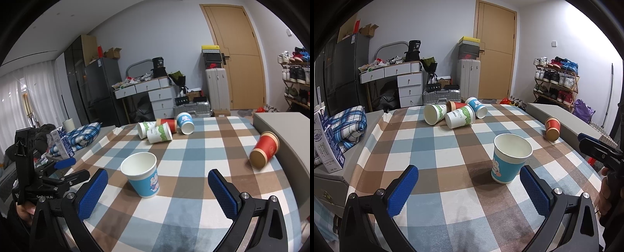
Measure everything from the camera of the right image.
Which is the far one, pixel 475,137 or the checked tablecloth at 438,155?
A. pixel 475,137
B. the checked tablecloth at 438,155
A

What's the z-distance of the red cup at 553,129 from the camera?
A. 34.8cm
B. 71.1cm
A

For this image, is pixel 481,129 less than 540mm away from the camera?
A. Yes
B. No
A

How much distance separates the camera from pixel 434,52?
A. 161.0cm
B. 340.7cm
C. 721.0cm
A

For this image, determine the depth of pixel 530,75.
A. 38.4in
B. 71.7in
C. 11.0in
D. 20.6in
B

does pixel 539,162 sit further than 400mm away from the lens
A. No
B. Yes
A

